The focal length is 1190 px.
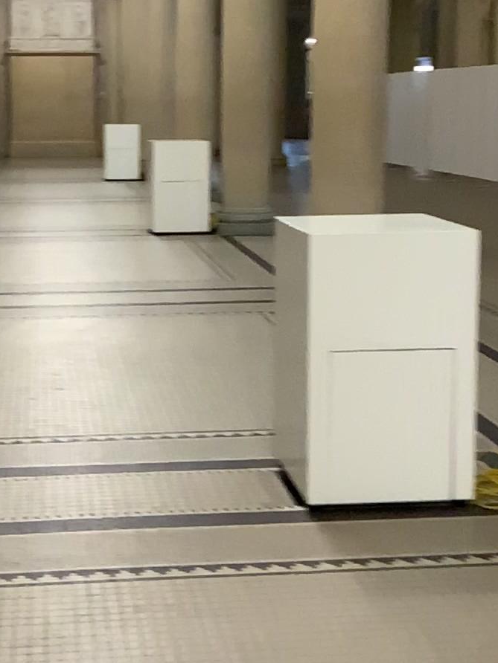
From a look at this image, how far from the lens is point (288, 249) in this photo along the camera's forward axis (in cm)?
445

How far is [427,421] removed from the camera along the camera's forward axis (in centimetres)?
431

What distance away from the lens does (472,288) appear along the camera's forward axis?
13.9ft

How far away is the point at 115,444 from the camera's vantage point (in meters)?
4.82

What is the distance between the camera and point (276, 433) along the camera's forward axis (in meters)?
4.87

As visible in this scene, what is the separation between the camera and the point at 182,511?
428 cm

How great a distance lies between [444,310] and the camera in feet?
13.9

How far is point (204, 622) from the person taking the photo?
3387 mm

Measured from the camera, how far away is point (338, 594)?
3601 mm
